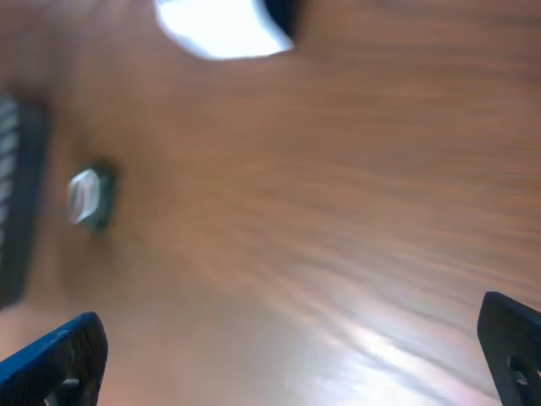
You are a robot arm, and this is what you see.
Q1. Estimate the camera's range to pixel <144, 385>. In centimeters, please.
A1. 40.1 cm

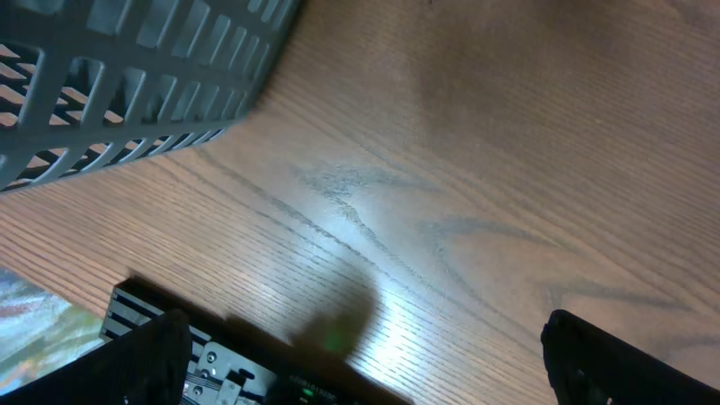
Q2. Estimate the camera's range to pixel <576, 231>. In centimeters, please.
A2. 29.5 cm

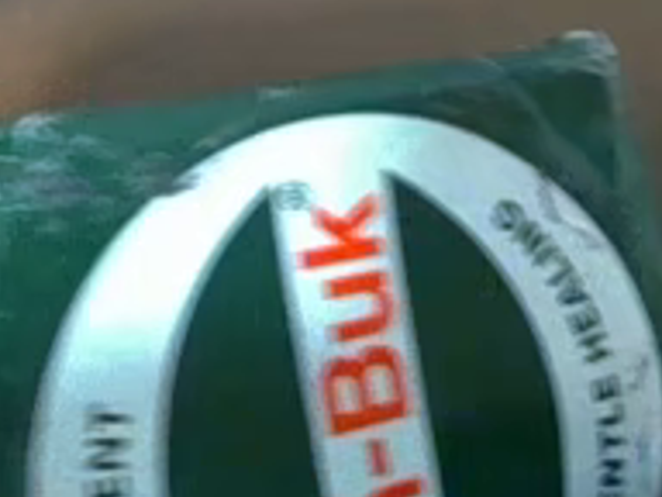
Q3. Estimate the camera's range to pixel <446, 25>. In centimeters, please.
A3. 12.9 cm

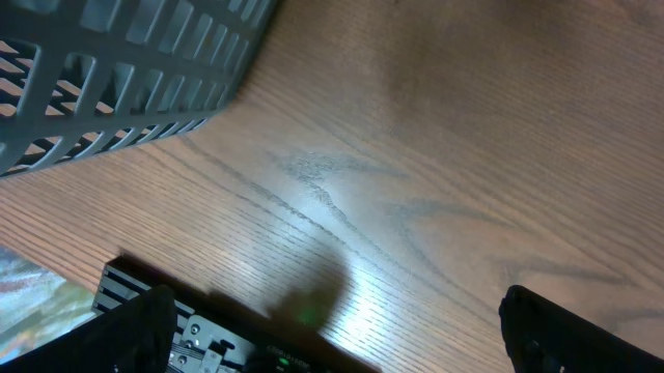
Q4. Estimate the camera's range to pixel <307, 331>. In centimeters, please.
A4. 34.2 cm

